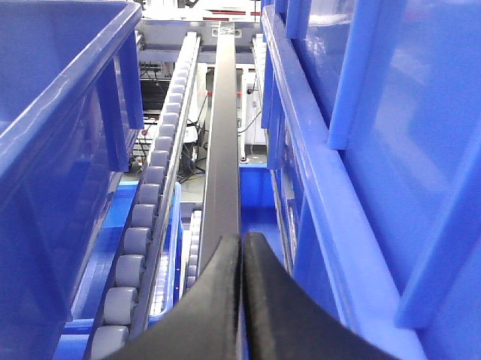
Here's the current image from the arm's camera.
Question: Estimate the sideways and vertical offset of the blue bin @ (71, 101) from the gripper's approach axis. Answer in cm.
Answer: 10.8 centimetres left; 2.4 centimetres up

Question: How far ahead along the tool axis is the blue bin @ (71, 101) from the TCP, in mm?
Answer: 140 millimetres

